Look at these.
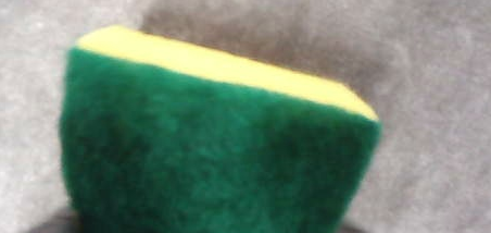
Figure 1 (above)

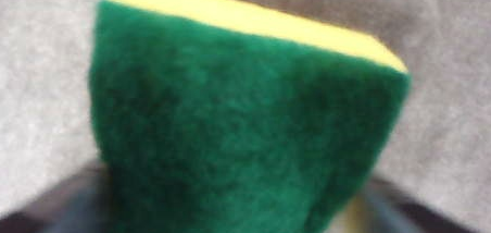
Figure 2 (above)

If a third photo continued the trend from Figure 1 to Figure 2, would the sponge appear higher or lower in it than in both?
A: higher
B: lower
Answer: A: higher
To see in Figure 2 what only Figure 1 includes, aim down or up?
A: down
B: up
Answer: B: up
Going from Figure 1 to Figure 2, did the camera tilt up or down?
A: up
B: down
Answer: B: down
